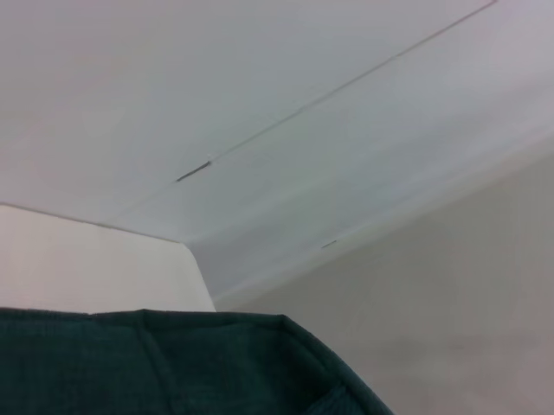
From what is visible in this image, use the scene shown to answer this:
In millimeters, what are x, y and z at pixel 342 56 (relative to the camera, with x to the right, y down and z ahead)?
(61, -134, 460)

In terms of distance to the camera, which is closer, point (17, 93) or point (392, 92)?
point (17, 93)

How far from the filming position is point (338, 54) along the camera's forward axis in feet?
1.49

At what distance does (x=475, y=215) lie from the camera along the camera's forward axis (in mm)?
1525

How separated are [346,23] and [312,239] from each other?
29.98 inches

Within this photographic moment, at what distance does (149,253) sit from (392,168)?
423 millimetres

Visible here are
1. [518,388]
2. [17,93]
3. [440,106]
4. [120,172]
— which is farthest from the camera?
[518,388]

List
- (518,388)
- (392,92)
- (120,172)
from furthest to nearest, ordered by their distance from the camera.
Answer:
(518,388) → (392,92) → (120,172)

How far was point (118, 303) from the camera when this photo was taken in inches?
21.75

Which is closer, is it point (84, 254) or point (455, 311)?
point (84, 254)

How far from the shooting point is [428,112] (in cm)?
68.7

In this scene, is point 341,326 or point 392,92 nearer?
point 392,92

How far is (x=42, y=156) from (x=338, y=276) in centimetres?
126.3

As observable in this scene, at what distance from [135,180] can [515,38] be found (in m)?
0.43

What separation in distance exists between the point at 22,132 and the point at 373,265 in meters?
1.31

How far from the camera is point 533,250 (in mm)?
1481

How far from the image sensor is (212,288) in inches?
46.75

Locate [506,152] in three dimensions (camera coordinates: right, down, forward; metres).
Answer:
(0.511, -0.126, 1.158)

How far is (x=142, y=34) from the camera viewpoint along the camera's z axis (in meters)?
0.33

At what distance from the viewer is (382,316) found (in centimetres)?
155.4

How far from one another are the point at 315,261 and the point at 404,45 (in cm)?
102.7

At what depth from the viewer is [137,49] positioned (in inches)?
13.55

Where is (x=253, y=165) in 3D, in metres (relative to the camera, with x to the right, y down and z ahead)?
(-0.022, -0.052, 0.607)
